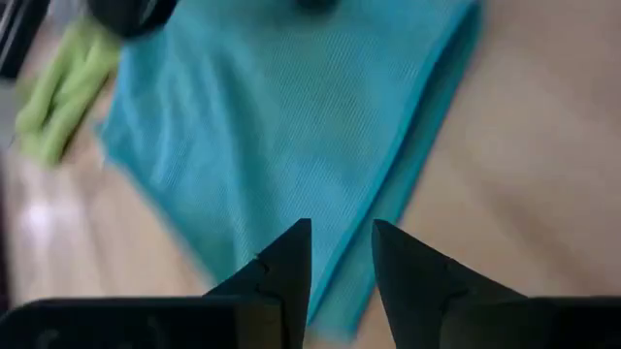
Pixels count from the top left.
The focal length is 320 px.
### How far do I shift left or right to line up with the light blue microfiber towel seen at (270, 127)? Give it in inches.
1.5in left

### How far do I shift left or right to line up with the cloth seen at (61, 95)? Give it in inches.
11.9in left

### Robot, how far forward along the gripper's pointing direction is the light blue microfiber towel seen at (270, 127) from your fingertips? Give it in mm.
97mm

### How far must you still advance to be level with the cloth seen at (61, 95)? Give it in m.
0.271m

